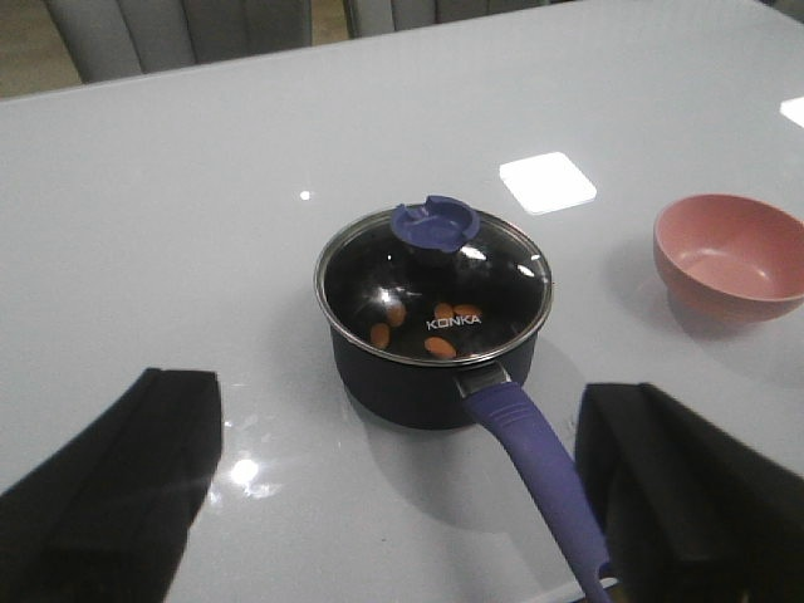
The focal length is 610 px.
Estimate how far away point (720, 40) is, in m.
0.913
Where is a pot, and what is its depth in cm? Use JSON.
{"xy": [479, 298], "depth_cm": 41.3}
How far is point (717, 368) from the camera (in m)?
0.493
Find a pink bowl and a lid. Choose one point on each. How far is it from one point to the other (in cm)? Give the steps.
Pink bowl: pixel (726, 250), depth ≈ 57.4 cm
Lid: pixel (450, 304), depth ≈ 40.6 cm
Offset in the image plane ≈ 27.1 cm
Depth offset = 57.4 - 40.6 = 16.8 cm
Straight-line distance = √(offset in the image plane² + depth offset²) = √(27.1² + 16.8²) = 31.9 cm
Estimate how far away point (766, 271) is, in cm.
55.1
